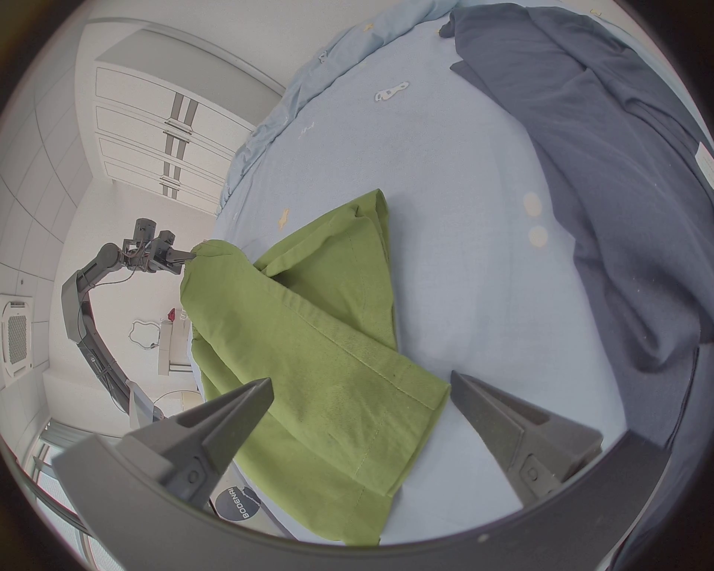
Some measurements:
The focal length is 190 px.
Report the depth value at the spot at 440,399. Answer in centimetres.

8.1 cm.

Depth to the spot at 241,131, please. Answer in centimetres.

98.0 cm.

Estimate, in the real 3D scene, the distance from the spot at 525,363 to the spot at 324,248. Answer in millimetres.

142 mm.

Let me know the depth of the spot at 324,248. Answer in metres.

0.143 m.

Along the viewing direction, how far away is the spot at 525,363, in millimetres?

66 mm.

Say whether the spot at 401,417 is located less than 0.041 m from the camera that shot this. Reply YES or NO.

NO.

